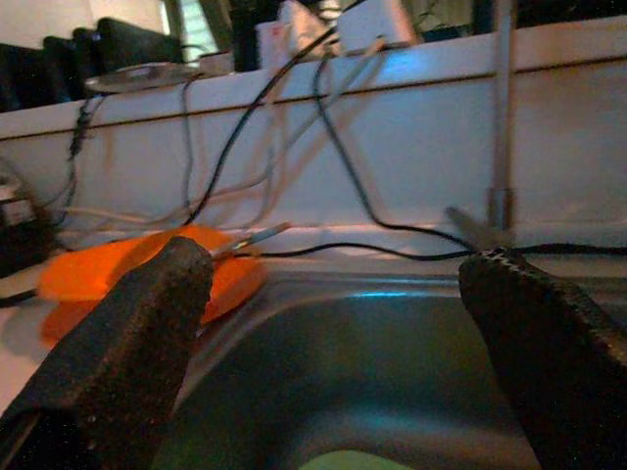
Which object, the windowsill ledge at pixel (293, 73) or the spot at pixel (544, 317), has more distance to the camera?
the windowsill ledge at pixel (293, 73)
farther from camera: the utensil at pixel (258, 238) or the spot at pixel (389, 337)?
the spot at pixel (389, 337)
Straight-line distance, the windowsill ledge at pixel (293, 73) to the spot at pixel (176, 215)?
26.0 centimetres
